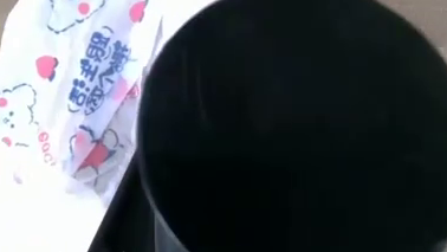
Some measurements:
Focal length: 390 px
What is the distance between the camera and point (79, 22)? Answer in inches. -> 17.2 inches
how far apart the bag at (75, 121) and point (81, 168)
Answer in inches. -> 2.2 inches
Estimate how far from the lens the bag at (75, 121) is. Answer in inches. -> 17.8 inches
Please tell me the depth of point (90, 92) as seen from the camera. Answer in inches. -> 18.2 inches
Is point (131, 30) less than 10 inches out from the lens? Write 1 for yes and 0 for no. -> 0
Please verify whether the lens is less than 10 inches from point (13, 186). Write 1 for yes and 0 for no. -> 0
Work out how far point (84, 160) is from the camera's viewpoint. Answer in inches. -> 17.7 inches
